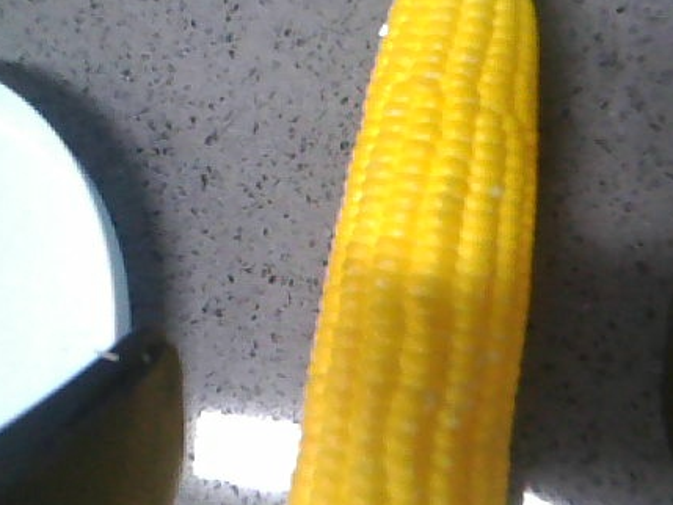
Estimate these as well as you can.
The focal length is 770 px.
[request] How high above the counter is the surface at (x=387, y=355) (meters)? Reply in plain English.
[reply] Its height is 0.049 meters.
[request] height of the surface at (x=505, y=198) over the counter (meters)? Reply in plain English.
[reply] It's 0.039 meters up.
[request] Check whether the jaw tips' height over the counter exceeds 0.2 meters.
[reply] No
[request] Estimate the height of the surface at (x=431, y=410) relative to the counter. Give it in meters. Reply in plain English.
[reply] Its height is 0.048 meters.
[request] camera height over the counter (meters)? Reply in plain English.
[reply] The camera is at 0.211 meters.
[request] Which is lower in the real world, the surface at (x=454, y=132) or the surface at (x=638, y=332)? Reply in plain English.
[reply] It's the surface at (x=638, y=332).
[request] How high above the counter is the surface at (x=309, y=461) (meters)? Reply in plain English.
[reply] It's 0.044 meters up.
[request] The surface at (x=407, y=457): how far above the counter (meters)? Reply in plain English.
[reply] Its height is 0.049 meters.
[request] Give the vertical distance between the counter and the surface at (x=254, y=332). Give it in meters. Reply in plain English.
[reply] Its height is 0.000 meters.
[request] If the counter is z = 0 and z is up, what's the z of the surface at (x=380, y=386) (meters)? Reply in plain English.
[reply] It's 0.049 meters up.
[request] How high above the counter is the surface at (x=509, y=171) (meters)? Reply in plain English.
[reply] Its height is 0.038 meters.
